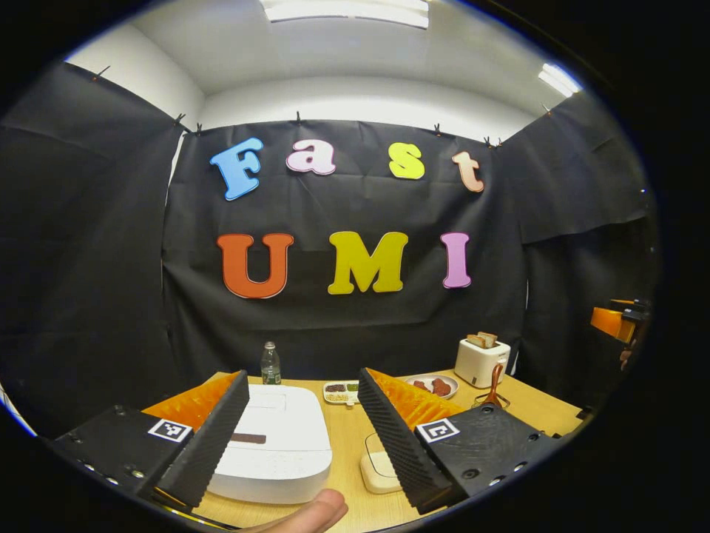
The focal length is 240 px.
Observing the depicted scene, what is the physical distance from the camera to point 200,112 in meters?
1.086

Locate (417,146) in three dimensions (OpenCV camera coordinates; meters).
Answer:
(0.349, -0.689, 1.041)

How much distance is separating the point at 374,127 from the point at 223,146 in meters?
0.757

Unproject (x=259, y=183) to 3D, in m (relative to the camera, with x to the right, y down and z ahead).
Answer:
(-0.396, -0.410, 0.904)

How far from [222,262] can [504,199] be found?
4.780 feet

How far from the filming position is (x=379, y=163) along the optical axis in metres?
0.991

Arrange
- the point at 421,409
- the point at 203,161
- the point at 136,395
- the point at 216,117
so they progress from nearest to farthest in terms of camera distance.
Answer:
1. the point at 421,409
2. the point at 136,395
3. the point at 203,161
4. the point at 216,117

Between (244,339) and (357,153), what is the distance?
1.052m

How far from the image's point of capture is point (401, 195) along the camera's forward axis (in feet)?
3.267

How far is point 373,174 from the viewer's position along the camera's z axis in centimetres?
98.3

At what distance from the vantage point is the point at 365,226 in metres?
0.965

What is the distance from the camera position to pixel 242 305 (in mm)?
861

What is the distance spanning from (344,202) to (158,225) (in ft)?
2.675

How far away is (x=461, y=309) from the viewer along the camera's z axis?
105.0 cm

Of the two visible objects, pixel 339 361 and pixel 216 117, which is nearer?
pixel 339 361

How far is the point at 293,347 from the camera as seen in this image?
892mm

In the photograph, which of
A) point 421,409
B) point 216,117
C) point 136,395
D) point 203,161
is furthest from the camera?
point 216,117

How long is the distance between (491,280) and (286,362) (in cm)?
106.2

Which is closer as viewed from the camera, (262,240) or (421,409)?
(421,409)

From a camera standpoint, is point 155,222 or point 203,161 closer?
point 155,222

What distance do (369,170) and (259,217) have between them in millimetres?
536

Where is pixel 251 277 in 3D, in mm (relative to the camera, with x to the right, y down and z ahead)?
(-410, 49, 881)

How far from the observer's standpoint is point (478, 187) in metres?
1.064
